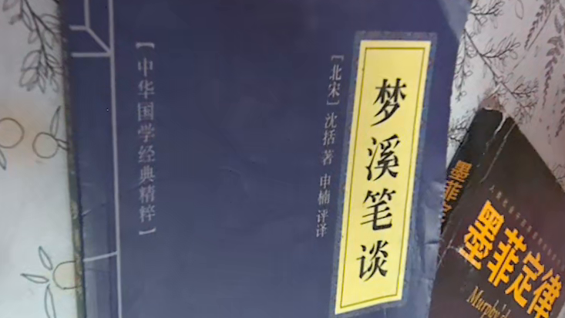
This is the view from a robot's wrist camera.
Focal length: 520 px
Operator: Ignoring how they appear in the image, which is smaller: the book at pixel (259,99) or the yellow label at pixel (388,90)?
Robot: yellow label
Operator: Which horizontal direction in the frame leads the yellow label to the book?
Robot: left
